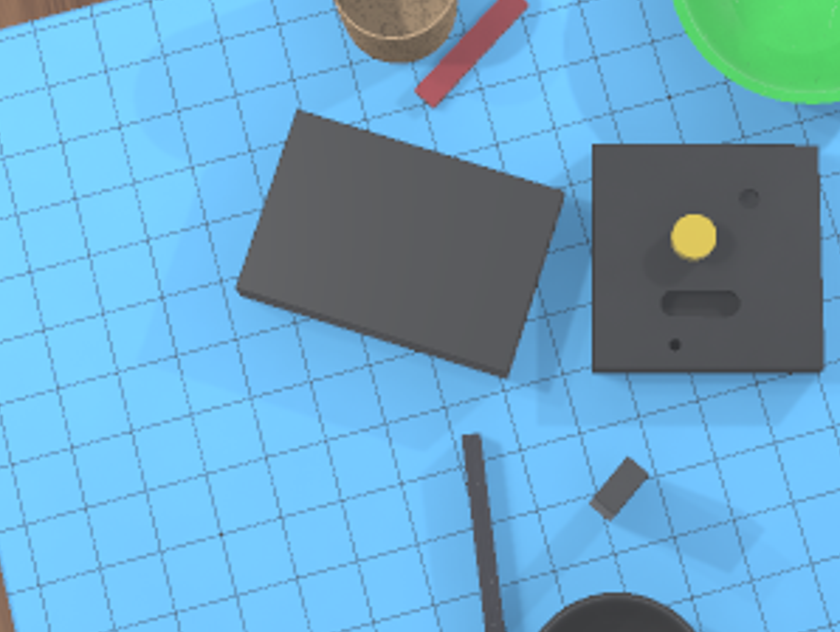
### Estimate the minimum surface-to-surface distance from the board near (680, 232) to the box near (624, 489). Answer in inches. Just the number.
1.6

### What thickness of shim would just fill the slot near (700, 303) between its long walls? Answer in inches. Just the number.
0.5

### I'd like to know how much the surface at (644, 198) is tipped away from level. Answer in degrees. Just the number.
0

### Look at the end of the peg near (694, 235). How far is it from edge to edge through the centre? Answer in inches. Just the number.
0.8

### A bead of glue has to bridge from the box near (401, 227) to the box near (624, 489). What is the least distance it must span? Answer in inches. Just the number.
2.5

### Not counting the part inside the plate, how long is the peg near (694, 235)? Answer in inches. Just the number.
0.3

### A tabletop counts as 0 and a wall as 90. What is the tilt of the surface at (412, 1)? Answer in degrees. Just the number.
0

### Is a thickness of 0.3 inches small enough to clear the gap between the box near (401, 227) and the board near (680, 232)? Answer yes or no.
yes

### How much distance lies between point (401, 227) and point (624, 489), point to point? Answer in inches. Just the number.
6.1

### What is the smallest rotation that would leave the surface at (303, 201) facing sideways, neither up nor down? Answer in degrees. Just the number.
90

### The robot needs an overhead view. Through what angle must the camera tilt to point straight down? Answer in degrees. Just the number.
9

